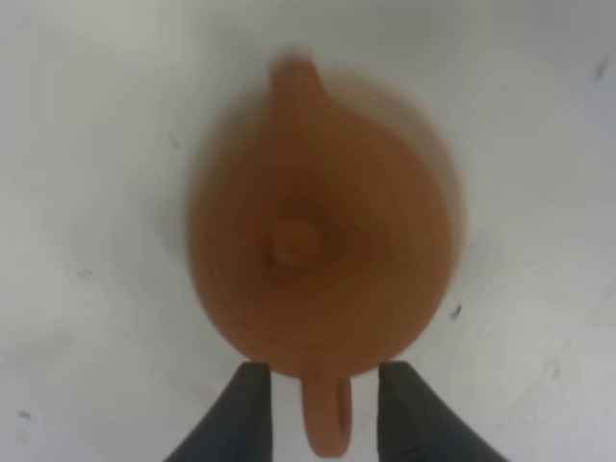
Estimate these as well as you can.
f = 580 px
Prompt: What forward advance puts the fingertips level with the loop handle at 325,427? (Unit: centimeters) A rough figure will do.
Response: Looks like 11 centimeters.

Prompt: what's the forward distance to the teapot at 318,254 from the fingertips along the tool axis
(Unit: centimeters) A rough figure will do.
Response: 12 centimeters.

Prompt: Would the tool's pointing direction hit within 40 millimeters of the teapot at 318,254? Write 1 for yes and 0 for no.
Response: 1

